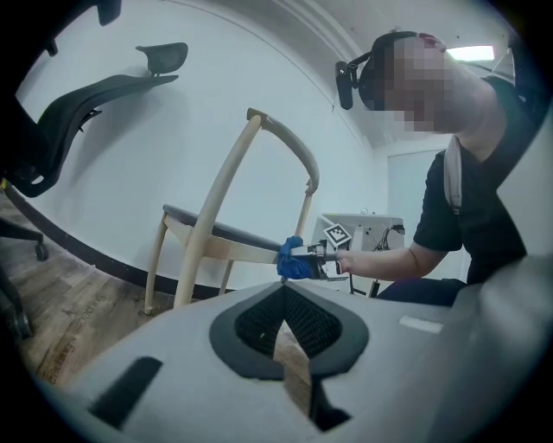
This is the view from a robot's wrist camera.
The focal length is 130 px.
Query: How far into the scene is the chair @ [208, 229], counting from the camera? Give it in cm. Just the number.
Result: 19.6
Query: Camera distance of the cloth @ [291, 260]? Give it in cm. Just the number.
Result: 38.0
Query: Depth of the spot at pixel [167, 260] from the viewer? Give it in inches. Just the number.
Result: 19.3
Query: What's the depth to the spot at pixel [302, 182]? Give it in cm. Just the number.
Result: 95.1
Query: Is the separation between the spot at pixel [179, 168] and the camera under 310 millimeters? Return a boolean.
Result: False
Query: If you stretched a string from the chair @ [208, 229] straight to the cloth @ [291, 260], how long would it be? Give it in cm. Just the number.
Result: 26.1
